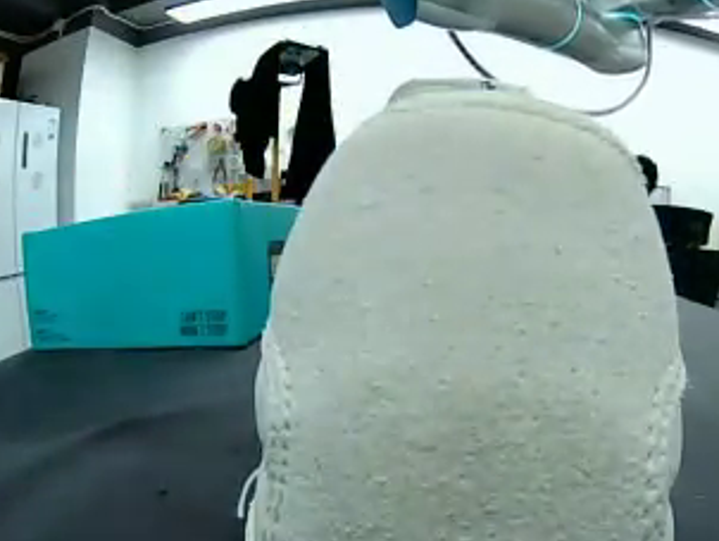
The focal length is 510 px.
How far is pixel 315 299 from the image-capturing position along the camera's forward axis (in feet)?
0.221

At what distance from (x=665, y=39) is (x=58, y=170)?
426.3 centimetres

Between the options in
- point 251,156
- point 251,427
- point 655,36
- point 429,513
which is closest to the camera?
point 429,513

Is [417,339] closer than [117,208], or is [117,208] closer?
[417,339]

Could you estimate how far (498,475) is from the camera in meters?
0.054

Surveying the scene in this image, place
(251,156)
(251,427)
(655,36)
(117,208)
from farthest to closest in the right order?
(117,208) > (655,36) > (251,156) > (251,427)

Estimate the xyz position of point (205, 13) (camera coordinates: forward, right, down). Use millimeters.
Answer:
(3118, -1134, -1846)

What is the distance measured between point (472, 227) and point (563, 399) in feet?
0.081

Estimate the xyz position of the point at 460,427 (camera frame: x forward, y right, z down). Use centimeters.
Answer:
(5.7, 1.2, 1.9)

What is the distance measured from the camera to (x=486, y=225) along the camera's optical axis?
64 mm

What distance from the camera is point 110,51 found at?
10.823ft

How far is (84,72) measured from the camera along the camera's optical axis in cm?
303.0

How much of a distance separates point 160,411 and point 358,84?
3.251 metres

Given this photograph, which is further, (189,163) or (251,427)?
(189,163)

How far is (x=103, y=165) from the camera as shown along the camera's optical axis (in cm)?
332.2

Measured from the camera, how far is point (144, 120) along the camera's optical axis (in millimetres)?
3615

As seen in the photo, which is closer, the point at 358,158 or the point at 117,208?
the point at 358,158

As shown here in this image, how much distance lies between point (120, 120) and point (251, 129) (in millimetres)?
1756

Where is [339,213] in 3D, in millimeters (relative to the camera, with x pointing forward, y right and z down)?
(70, -3, -8)

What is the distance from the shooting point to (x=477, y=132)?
6.9cm

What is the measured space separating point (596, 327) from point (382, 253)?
2.9 cm

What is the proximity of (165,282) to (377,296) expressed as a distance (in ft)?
1.489

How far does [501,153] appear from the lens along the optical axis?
0.220 ft
